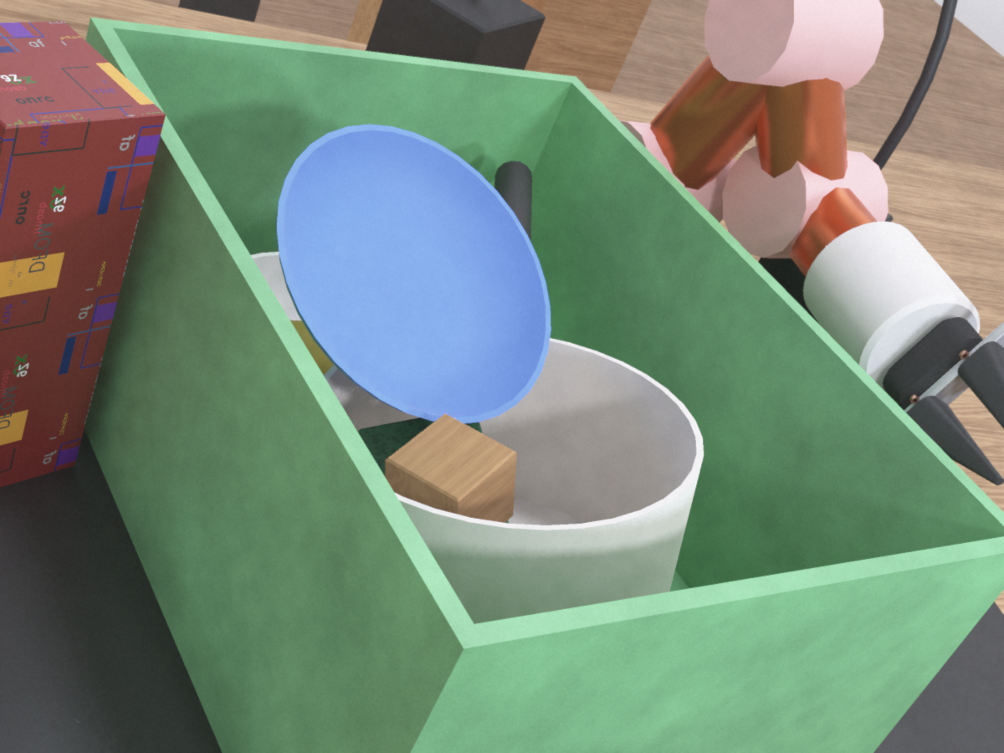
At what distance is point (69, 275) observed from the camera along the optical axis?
23.01 inches

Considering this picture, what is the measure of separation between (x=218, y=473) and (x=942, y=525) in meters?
0.322

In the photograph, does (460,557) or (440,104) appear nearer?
(460,557)

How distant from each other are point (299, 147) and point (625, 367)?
0.238 metres

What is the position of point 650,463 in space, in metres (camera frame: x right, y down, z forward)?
(0.070, 0.041, 0.653)

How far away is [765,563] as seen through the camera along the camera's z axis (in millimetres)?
717

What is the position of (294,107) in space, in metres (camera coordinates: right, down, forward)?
(-0.112, -0.145, 0.749)

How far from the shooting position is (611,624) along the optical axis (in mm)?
459

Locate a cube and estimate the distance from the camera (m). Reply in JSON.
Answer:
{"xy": [455, 471], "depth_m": 0.560}

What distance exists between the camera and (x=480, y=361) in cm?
65.6

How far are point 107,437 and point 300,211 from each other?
152 mm

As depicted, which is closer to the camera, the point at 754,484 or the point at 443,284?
the point at 443,284

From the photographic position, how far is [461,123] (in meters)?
0.813

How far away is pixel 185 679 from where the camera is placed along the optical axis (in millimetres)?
593

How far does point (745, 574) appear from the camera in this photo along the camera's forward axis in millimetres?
729

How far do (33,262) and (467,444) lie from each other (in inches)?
7.55

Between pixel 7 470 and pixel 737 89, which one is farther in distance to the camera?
pixel 737 89

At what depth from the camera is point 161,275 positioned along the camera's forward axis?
60.6 centimetres
